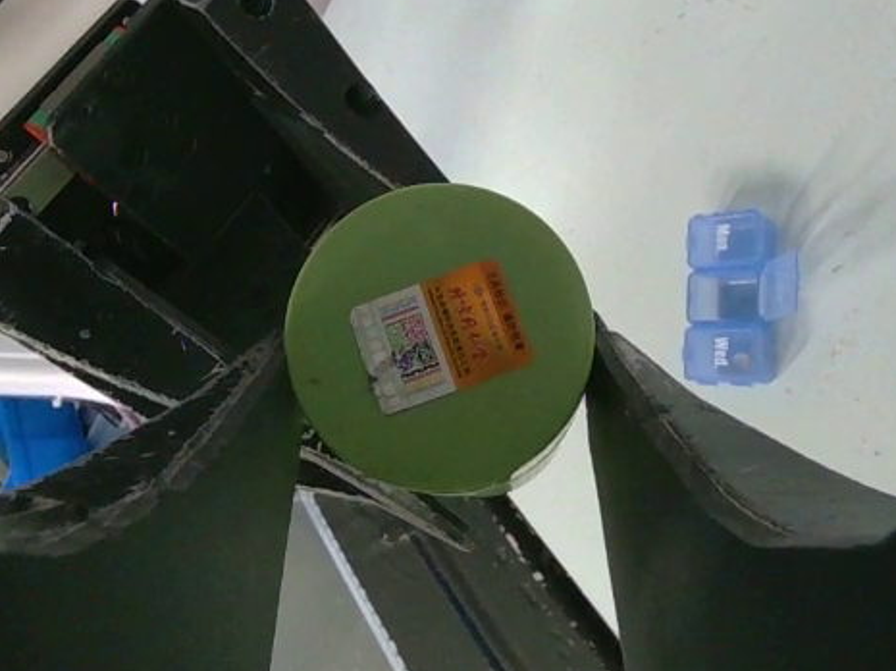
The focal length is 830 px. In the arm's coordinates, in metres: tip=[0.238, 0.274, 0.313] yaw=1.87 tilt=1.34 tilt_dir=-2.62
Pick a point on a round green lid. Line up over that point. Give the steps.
Round green lid: pixel (440, 324)
Going straight down, the gripper lands at: (447, 345)
Gap right in the image ≈ 0.013 m
Gap up in the image ≈ -0.002 m
Image right, in the arm's axes = (cos(yaw), sin(yaw)) = (cos(1.87), sin(1.87)) = (-0.295, 0.956)
Image up, in the arm's axes = (-sin(yaw), cos(yaw)) = (-0.956, -0.295)
Move = gap right * image right + gap up * image up = 0.013 * (-0.295, 0.956) + (-0.002) * (-0.956, -0.295) = (-0.002, 0.013) m
Goal = tip + move = (0.238, 0.274) + (-0.002, 0.013) = (0.236, 0.287) m
Distance to move = sqrt((-0.002)^2 + 0.013^2) = 0.013 m
Lined up already (within 0.02 m)? 0.013 < 0.02, so yes
